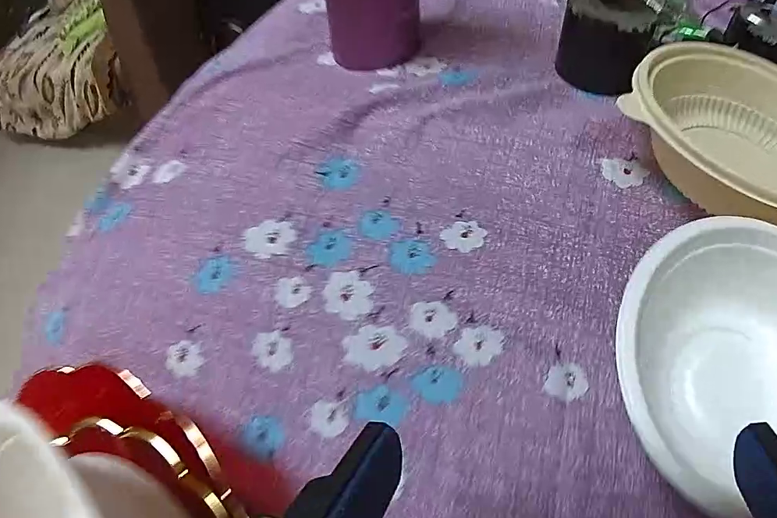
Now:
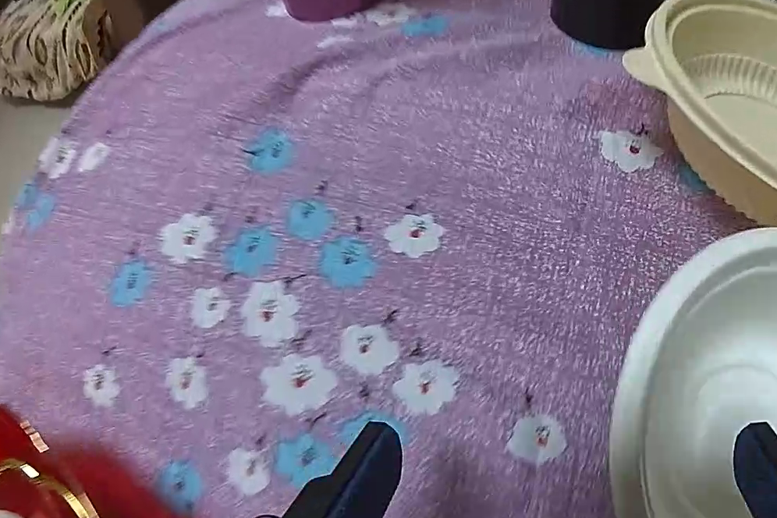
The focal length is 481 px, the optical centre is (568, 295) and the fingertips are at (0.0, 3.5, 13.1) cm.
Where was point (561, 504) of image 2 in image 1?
[587, 431]
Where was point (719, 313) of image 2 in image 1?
[686, 284]
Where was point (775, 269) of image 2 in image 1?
[726, 246]
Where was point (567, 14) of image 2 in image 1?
[570, 68]
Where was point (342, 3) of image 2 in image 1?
[385, 55]
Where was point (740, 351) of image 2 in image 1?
[711, 316]
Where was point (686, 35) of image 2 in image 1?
[664, 81]
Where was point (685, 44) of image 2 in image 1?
[664, 88]
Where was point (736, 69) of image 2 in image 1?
[705, 106]
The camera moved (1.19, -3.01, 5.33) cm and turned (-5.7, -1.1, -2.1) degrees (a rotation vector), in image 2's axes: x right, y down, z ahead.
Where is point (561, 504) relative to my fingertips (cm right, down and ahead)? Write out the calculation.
In image 1: (587, 431)
Lens distortion: too large to triangulate
Depth ≈ 14.5 cm
Right of the camera ≈ -0.2 cm
Down from the camera ≈ 6.8 cm
From the fingertips = (right, down, depth) - fingertips = (-0.2, 6.8, 14.5) - (0.0, 3.5, 13.1) = (-0.2, 3.3, 1.4) cm
Would closing now pinch that exact spot? no
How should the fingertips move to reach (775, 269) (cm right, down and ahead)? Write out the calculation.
In image 1: (726, 246)
Lens distortion: small
With the camera's turn undone = (726, 246) rotated by (5.7, 1.1, 2.1) degrees = (741, 203)
Disparity in y = 203 - 269 = -66 px
Pixels from centre = 203 - 295 = -92 px
Depth = (focal length × move down - pixels from centre × move ahead) / disparity = (481 × (-3.01) - (-92) × 5.33) / (-66) = (-1447.81 - (-490.36)) / (-66) = -957.45 / (-66) = 14.5 cm
Right of the camera ≈ 6.7 cm
Down from the camera ≈ -0.8 cm
From the fingertips = (right, down, depth) - fingertips = (6.7, -0.8, 14.5) - (0.0, 3.5, 13.1) = (6.7, -4.3, 1.4) cm
Would closing now pinch that exact spot? no
